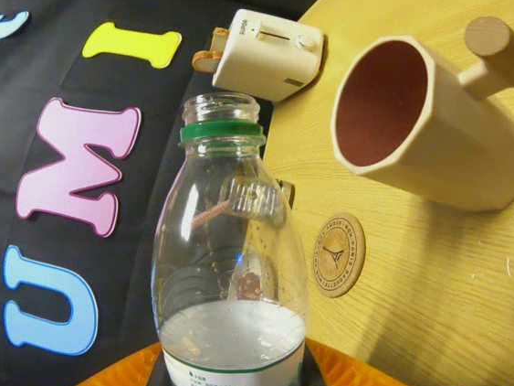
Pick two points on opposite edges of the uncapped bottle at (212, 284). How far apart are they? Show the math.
True size ≈ 5.5 cm
Opposite edges: (152, 287), (306, 280)
Size in the image = √((306 − 152)² + (287 − 280)²) = 154 px
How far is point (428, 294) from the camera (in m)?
0.188
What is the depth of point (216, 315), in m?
0.093
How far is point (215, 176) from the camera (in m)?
0.097
